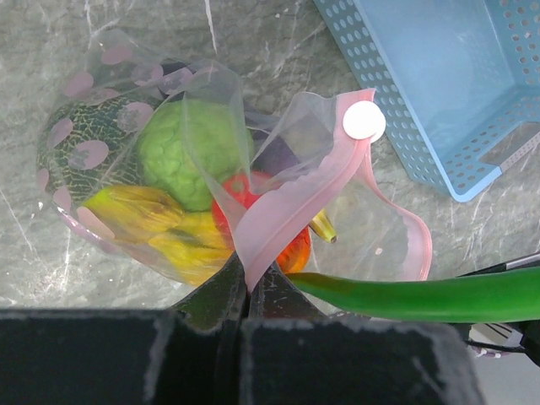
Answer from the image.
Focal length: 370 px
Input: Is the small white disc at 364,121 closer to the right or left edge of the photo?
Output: right
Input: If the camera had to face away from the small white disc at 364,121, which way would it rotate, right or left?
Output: left
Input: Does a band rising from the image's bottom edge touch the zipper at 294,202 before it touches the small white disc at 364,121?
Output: yes
